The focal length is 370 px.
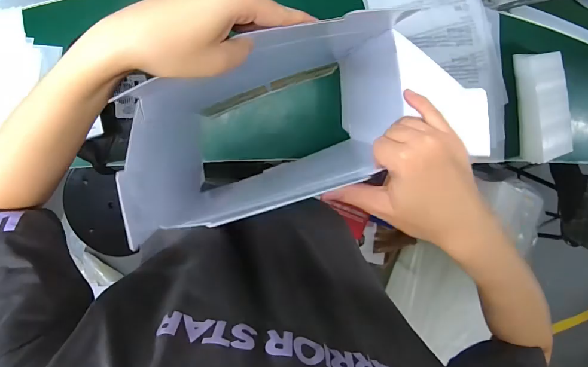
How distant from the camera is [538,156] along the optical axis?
726 millimetres

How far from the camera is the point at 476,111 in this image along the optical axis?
0.289 meters

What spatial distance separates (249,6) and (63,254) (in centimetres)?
26.2

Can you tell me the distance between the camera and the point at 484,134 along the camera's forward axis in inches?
11.45

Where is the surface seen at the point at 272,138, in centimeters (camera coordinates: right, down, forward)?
(-3.7, -8.0, 65.3)

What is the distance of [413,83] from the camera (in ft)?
1.020

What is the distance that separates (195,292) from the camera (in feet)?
0.904

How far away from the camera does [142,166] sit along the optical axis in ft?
0.990

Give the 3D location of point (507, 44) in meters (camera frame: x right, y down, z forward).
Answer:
(0.511, -0.325, 0.715)

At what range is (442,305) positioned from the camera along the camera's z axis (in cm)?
129.3

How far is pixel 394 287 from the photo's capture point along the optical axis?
5.279ft

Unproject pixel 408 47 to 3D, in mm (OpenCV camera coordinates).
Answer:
(107, -124, 310)

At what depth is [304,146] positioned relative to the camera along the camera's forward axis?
2.049ft
